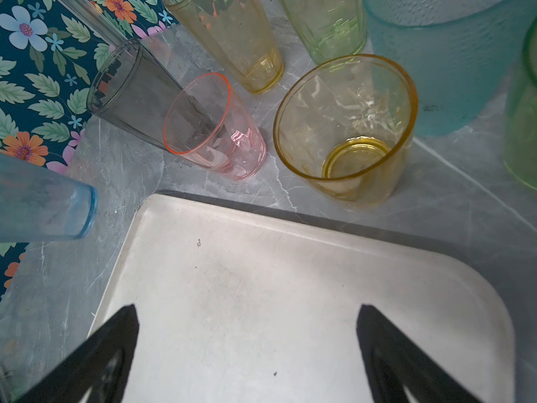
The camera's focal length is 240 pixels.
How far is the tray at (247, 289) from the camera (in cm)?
24.1
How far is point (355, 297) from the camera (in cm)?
18.4
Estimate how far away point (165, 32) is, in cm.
57.4
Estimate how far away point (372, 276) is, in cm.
18.3
